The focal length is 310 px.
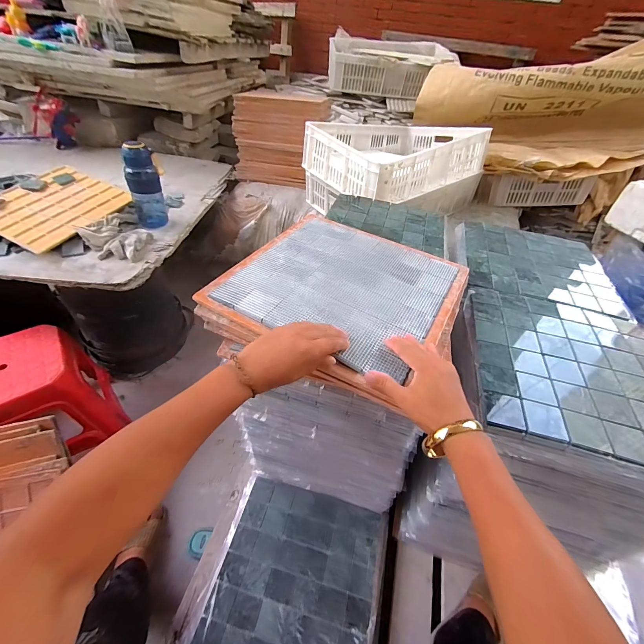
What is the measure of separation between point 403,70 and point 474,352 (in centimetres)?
142.0

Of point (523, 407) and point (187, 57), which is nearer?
point (523, 407)

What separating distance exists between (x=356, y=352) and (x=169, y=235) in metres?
0.827

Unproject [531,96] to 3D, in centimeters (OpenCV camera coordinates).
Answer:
(74.3, -79.8, 110.0)

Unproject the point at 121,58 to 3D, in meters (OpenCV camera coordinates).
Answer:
(-0.655, -0.859, 1.013)

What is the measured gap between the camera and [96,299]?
3.163 ft

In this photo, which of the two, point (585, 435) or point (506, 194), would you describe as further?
point (506, 194)

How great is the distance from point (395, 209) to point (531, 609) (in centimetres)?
84.4

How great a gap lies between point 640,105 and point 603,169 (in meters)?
0.219

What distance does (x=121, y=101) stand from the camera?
1.256 m

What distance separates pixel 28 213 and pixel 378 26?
2.300 m

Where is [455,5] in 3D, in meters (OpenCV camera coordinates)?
(0.779, -1.850, 1.815)

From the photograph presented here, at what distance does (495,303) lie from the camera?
577 mm

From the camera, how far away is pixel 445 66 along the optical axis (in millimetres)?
1178

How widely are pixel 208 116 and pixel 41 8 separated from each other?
2.004ft

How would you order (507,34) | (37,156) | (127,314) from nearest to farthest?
(127,314)
(37,156)
(507,34)

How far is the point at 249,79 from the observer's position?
170.5 centimetres

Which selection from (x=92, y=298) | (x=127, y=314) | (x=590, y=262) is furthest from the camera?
(x=127, y=314)

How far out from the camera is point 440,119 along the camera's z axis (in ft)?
4.254

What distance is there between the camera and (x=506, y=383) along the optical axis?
0.451 m

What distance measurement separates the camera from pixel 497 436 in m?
0.416

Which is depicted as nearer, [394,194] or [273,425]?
[273,425]

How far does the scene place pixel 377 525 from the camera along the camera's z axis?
704 mm
